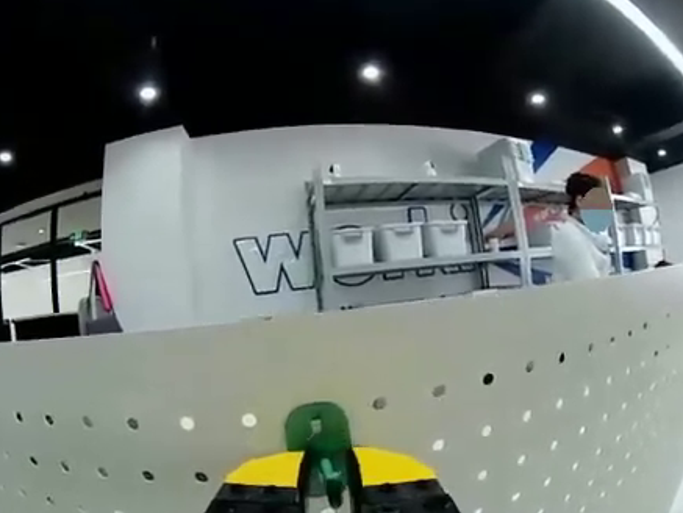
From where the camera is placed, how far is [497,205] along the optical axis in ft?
9.557

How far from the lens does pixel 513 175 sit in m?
2.255

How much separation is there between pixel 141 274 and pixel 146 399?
2421 millimetres

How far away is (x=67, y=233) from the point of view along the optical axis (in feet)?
8.673

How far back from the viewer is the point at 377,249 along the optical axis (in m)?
2.174

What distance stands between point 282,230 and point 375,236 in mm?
795

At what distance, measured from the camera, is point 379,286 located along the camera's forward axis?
8.658 ft

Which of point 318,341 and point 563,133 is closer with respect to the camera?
point 318,341

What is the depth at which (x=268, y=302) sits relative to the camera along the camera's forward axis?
247.9 cm

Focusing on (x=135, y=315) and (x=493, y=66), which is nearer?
(x=135, y=315)

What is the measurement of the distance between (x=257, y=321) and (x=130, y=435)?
0.076 m

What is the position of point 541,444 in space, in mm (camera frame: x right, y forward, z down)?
(110, 131, 96)

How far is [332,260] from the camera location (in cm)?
203.3

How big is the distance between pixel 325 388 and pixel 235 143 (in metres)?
2.819

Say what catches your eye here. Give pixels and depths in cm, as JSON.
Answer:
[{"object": "small green hook", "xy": [318, 434], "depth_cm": 11.3}, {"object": "board stand metal shelves", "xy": [416, 233], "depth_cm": 211.6}, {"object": "white pegboard", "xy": [502, 398], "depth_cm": 12.9}]

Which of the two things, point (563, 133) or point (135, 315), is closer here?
point (135, 315)

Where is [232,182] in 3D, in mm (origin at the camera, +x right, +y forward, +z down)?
(-875, 2543, -618)

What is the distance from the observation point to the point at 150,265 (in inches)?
83.47
